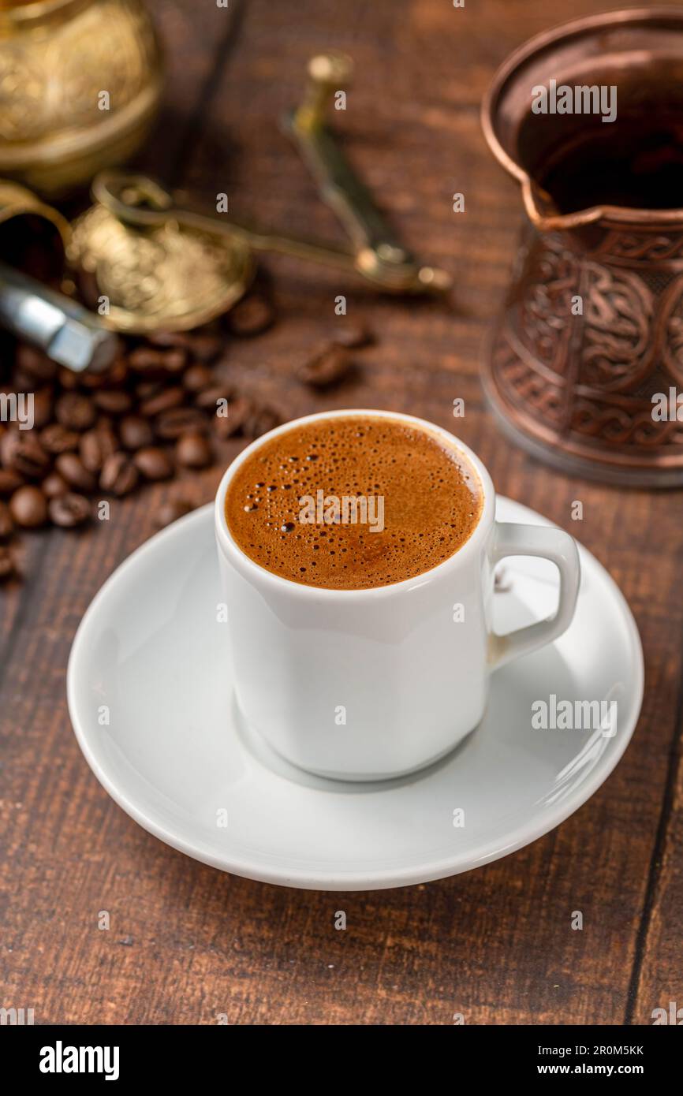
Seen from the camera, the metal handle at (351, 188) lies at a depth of 55 cm.
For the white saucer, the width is 12 cm.
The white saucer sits 38 cm from the camera.
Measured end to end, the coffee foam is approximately 5 cm.
